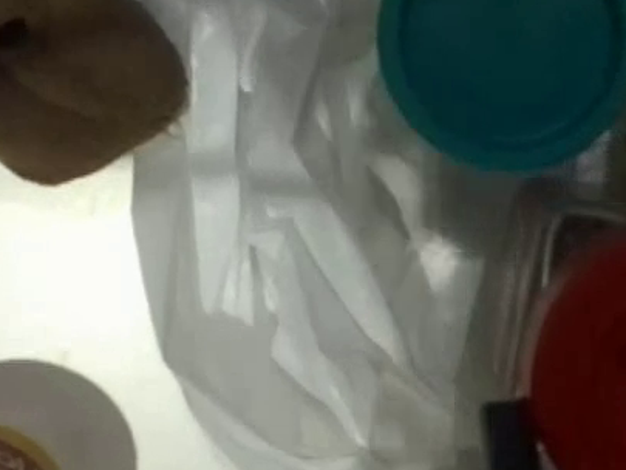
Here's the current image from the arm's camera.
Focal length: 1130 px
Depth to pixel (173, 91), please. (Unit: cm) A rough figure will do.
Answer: 24 cm.
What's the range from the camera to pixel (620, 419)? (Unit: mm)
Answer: 154 mm.
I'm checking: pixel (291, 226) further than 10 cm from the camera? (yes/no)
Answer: Yes.
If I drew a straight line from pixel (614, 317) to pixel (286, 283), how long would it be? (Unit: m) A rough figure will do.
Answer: 0.10 m.
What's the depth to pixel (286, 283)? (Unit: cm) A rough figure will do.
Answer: 24 cm.
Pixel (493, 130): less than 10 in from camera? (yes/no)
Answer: Yes.
